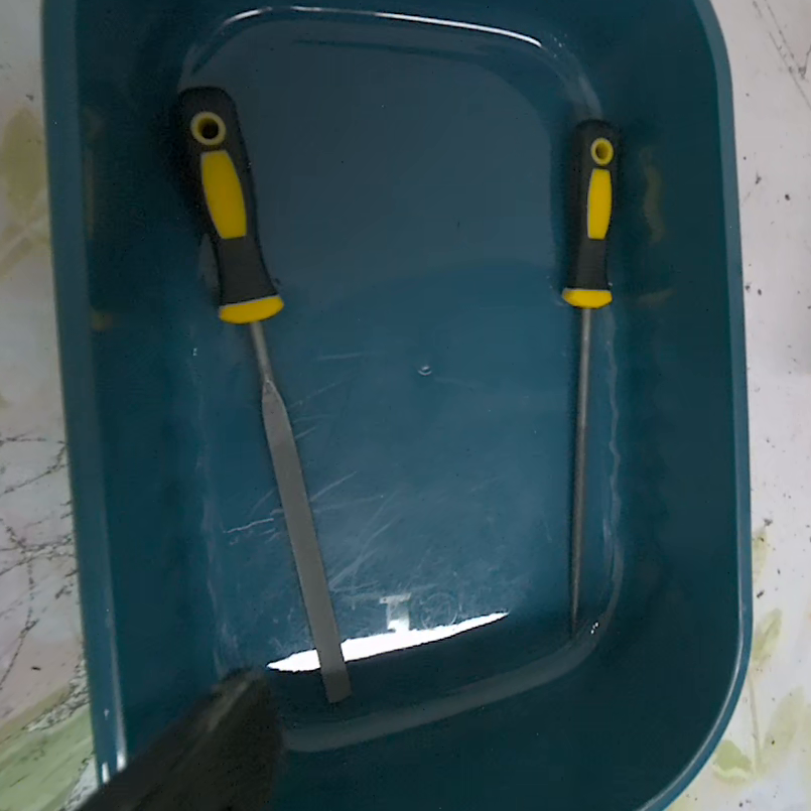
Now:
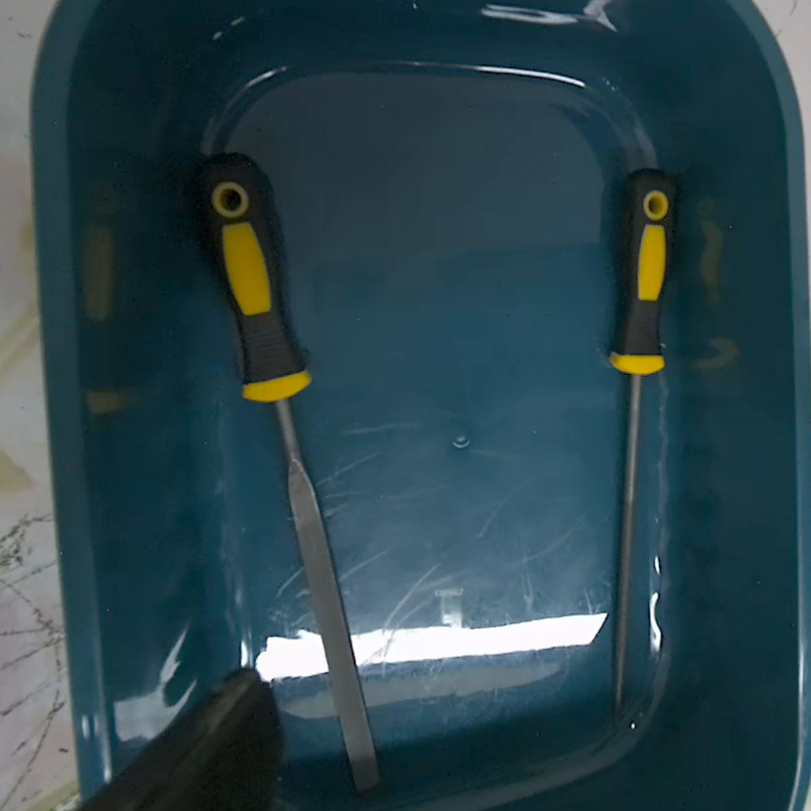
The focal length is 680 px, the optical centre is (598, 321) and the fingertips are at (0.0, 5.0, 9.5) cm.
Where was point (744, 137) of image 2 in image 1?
[680, 86]
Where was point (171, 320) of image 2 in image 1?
[150, 244]
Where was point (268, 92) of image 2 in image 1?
[240, 33]
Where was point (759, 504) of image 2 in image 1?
[699, 422]
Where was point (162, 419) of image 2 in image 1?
[143, 340]
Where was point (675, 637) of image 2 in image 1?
[626, 550]
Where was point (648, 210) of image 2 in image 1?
[595, 156]
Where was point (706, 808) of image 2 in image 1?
[657, 696]
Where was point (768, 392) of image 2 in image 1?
[706, 320]
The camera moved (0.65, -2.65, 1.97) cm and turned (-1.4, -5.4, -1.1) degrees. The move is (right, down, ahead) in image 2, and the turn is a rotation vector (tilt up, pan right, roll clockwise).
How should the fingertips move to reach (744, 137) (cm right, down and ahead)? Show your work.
In image 1: (680, 86)
Lens distortion: small, but non-square pixels can throw off triangulation
Estimated depth ≈ 19.0 cm
Right of the camera ≈ 4.1 cm
Down from the camera ≈ -4.8 cm
From the fingertips = (right, down, depth) − fingertips = (4.1, -4.8, 19.0) − (0.0, 5.0, 9.5) = (4.1, -9.8, 9.5) cm
Between the fingers? no
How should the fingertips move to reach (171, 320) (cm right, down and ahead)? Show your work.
In image 1: (150, 244)
Lens distortion: small
Without the rotation = (150, 244) rotated by (1.4, 5.4, 1.1) degrees = (237, 224)
Disparity in y = 224 − 320 = -96 px
Pixels from centre = 224 − 321 = -97 px
Depth = (focal length × move down − pixels from centre × move ahead) / disparity = (680 × (-2.65) − (-97) × 1.97) / (-96) = (-1802 − (-191.09)) / (-96) = -1610.91 / (-96) = 16.8 cm
Right of the camera = (x − centre x) × depth / focal length = (171 − 598) × 16.8 / 680 = -10.5 cm
Down from the camera = (y − centre y) × depth / focal length = (320 − 321) × 16.8 / 680 = 0.0 cm
From the fingertips = (right, down, depth) − fingertips = (-10.5, 0.0, 16.8) − (0.0, 5.0, 9.5) = (-10.5, -5.0, 7.3) cm
Between the fingers? no
